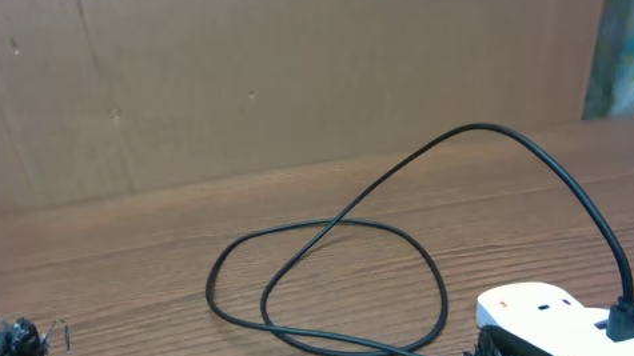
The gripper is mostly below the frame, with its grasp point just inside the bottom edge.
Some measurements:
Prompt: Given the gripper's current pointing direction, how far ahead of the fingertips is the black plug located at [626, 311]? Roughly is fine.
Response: About 5 cm.

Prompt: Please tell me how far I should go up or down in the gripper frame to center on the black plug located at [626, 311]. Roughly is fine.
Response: Down by 3 cm.

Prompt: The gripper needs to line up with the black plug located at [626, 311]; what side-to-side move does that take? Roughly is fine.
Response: Right by 12 cm.

